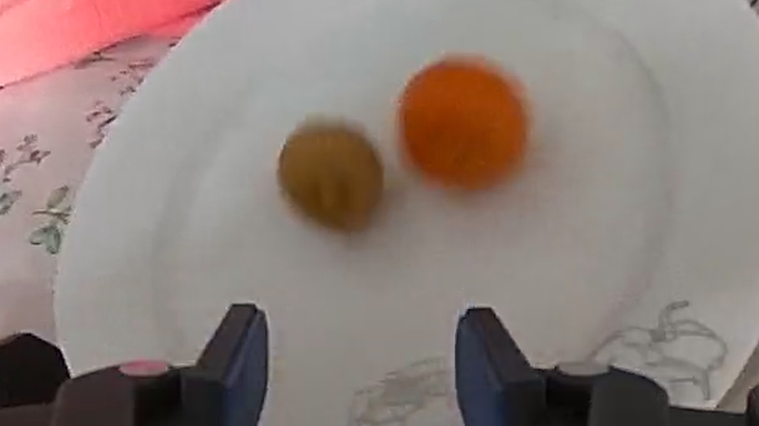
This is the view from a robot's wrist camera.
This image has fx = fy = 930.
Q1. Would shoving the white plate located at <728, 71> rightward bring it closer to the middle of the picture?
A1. no

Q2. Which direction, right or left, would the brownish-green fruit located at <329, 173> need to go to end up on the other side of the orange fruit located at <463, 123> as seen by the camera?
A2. right

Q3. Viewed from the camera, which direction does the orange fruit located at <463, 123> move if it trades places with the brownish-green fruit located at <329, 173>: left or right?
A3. left

